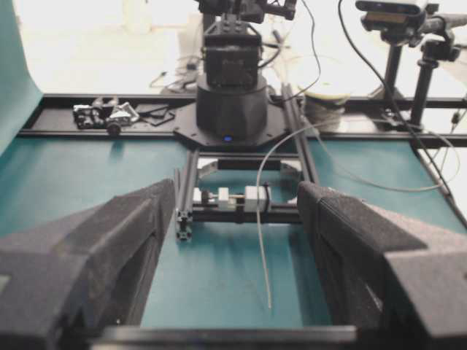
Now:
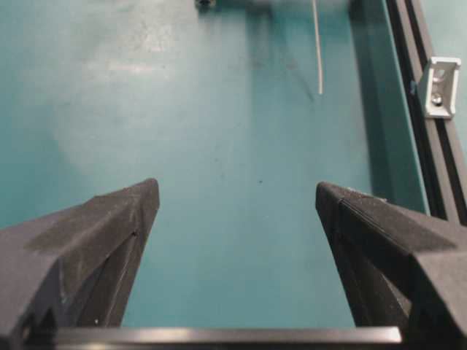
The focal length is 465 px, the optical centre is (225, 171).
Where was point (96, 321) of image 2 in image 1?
on the gripper
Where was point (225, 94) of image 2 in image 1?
[200, 311]
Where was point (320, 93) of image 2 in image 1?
[270, 307]
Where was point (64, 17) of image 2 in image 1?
hidden
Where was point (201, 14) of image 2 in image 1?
[180, 248]
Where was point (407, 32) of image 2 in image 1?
hidden
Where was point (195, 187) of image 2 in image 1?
out of view
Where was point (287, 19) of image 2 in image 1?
[244, 250]
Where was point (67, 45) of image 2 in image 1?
hidden
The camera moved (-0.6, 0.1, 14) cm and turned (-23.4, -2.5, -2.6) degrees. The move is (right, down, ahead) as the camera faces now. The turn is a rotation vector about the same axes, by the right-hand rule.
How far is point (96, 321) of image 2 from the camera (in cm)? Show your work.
In image 1: it moves with the camera, so can't triangulate
Depth ~ 12.2 cm
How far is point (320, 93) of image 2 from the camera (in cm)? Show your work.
In image 1: (270, 307)
Lens distortion: small
With the camera's turn undone = (270, 307) rotated by (23.4, 2.5, 2.6) degrees = (287, 116)
Shift in x = 287 - 320 = -33 px
Pixels from centre = 287 - 225 = 62 px
Depth = (focal length * move right - pixels from centre * move ahead) / shift = (465 * (-0.6) - 62 * 14) / (-33) = (-279 - 868) / (-33) = -1147 / (-33) = 34.8 cm
